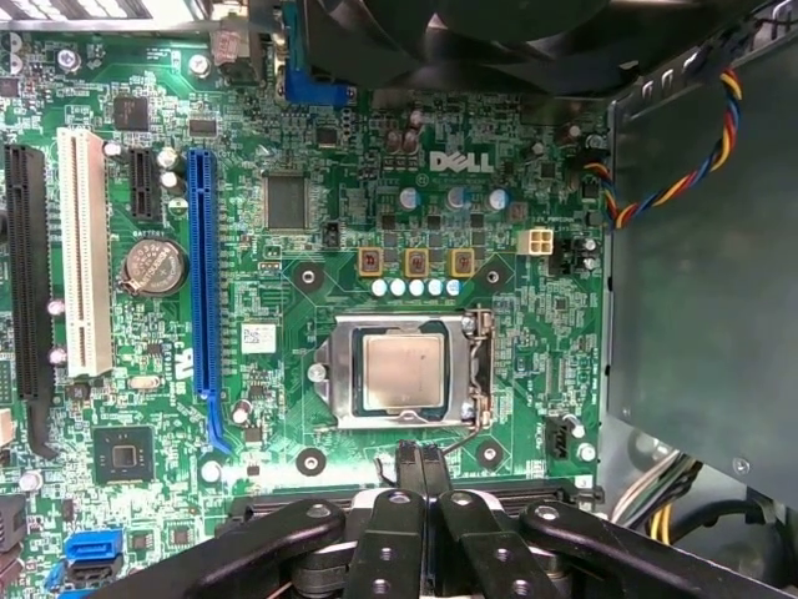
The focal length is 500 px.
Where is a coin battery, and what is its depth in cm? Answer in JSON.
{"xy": [151, 263], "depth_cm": 18.2}
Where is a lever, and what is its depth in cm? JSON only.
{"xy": [463, 441], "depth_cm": 20.9}
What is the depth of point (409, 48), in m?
0.134
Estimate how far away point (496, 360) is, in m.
0.209
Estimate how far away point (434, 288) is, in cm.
19.4
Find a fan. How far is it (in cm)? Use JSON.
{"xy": [500, 38], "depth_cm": 11.5}
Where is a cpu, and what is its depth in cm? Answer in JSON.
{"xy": [404, 373], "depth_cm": 19.8}
